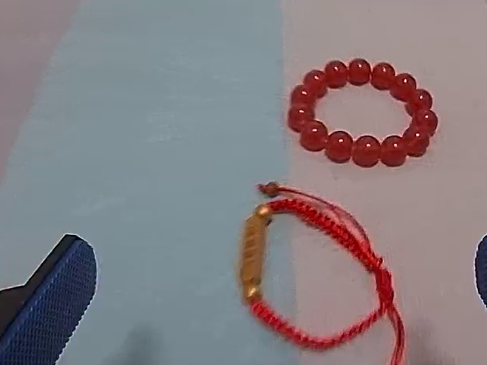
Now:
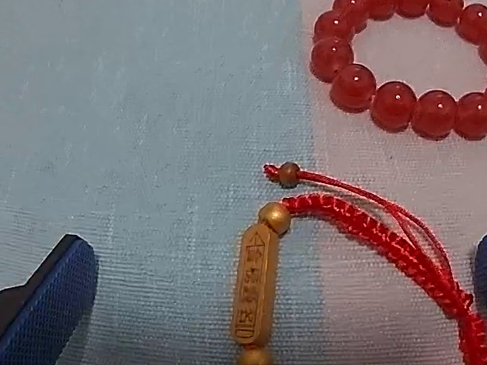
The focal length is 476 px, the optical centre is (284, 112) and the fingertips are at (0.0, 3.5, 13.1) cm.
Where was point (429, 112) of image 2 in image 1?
[362, 149]
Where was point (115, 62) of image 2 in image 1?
[160, 120]
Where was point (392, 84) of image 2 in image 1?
[338, 132]
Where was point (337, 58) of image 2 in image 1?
[303, 116]
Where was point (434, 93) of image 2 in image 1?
[365, 137]
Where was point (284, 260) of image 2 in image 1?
[269, 238]
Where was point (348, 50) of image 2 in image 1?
[311, 111]
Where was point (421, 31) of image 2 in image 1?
[365, 94]
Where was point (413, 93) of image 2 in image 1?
[351, 138]
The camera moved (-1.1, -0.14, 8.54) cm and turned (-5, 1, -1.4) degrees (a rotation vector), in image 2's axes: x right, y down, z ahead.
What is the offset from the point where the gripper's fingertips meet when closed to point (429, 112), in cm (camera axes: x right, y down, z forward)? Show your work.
Same point in image 1: (362, 149)
Lens distortion: small
With the camera's turn undone = (362, 149) rotated by (5, -1, 1.4) degrees = (353, 109)
Shift in x = 353 - 429 = -76 px
Pixels from centre = 353 - 284 = 69 px
Depth = (focal length · move right - pixels from centre · move ahead) / shift = (476 · (-1.1) - 69 · 8.54) / (-76) = (-523.6 - 589.26) / (-76) = -1112.86 / (-76) = 14.6 cm
Right of the camera ≈ 4.6 cm
Down from the camera ≈ 0.0 cm
From the fingertips = (right, down, depth) - fingertips = (4.6, 0.0, 14.6) - (0.0, 3.5, 13.1) = (4.6, -3.5, 1.5) cm
Between the fingers? no
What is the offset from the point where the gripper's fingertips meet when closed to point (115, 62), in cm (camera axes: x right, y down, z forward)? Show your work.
Same point in image 1: (160, 120)
Lens distortion: too large to triangulate
Depth ≈ 15.5 cm
Right of the camera ≈ -5.8 cm
Down from the camera ≈ -1.7 cm
From the fingertips = (right, down, depth) - fingertips = (-5.8, -1.7, 15.5) - (0.0, 3.5, 13.1) = (-5.8, -5.2, 2.4) cm
Between the fingers? no
